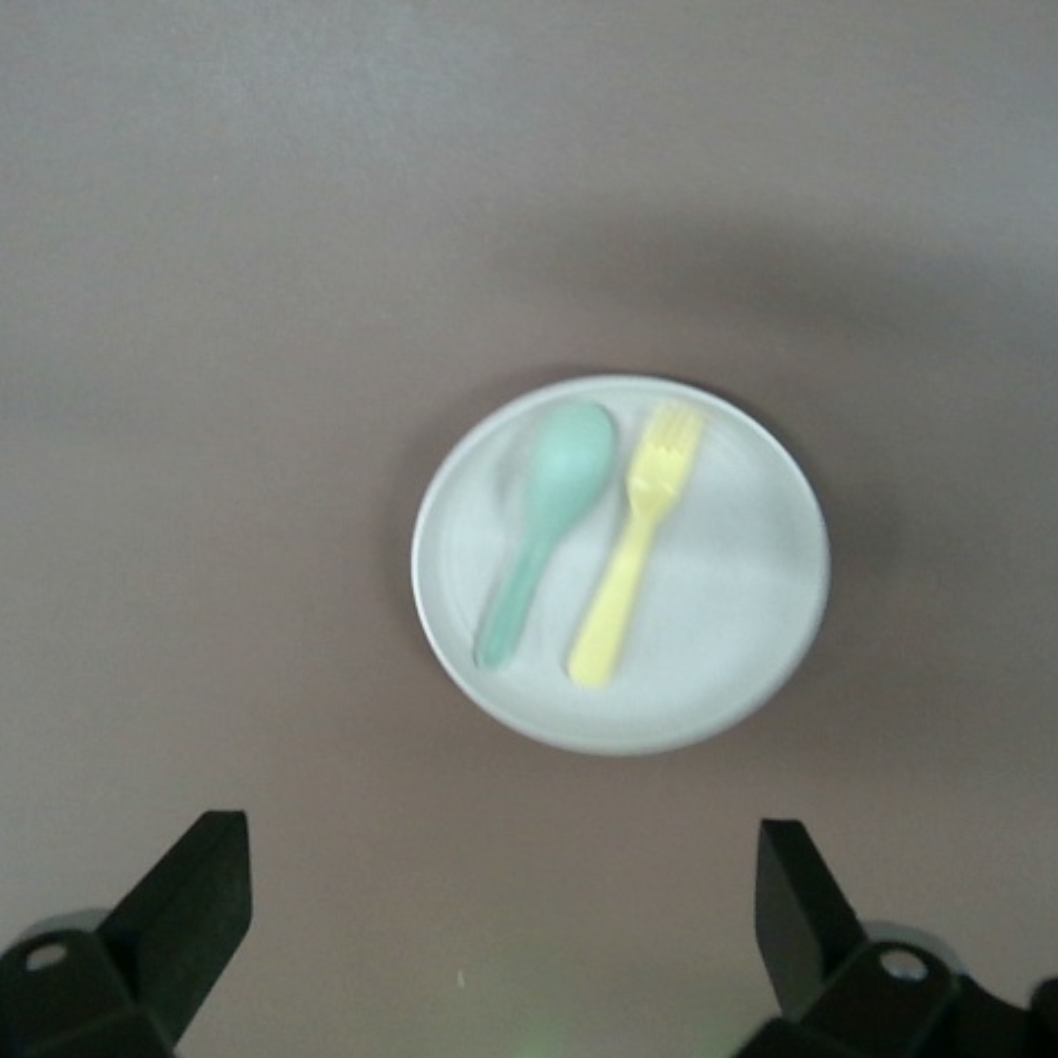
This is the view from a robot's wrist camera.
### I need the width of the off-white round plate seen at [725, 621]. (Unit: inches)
8.1 in.

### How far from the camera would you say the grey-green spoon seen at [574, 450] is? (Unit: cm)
39.8 cm.

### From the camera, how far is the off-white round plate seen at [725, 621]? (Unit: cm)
45.2 cm.

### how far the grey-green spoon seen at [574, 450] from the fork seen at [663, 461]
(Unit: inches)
1.8 in.

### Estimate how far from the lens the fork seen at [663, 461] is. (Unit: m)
0.414 m.

